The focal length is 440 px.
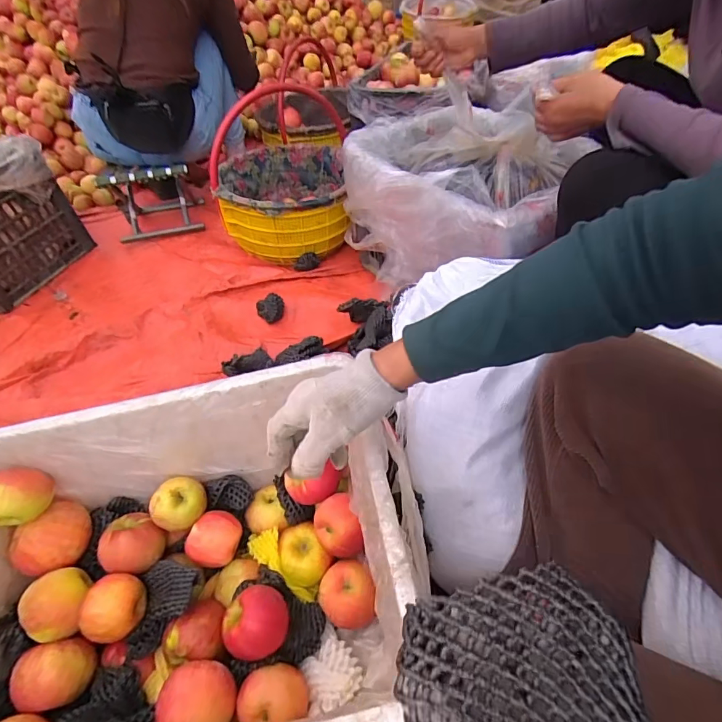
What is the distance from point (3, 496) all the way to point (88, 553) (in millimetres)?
127

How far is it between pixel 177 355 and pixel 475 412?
0.69m

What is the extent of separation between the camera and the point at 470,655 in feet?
0.68

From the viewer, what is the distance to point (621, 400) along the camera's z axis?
1.340ft

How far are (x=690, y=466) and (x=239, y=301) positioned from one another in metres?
0.93

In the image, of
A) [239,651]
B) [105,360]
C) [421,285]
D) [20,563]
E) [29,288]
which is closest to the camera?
[239,651]

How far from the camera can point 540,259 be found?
1.045 ft

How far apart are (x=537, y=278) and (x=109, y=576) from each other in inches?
22.05

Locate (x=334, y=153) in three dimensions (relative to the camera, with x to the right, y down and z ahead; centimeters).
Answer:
(-7.3, -57.9, 122.9)

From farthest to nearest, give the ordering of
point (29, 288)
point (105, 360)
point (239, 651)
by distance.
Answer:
point (29, 288) > point (105, 360) > point (239, 651)

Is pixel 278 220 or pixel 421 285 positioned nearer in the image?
pixel 421 285

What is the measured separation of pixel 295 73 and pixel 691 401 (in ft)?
7.22

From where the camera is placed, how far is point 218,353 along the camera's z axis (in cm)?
94.9

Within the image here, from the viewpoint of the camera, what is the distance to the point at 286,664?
49.1 cm

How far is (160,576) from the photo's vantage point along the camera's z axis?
1.739ft

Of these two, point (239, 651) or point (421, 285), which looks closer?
point (239, 651)

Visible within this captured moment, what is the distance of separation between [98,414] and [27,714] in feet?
0.99

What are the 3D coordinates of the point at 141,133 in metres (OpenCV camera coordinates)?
(-0.586, -0.609, 1.177)

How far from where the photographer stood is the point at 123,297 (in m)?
1.16

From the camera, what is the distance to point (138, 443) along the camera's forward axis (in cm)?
52.9

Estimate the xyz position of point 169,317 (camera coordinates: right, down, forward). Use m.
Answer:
(-0.461, -0.104, 1.057)

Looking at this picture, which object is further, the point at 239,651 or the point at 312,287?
the point at 312,287

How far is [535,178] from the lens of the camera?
2.529 feet
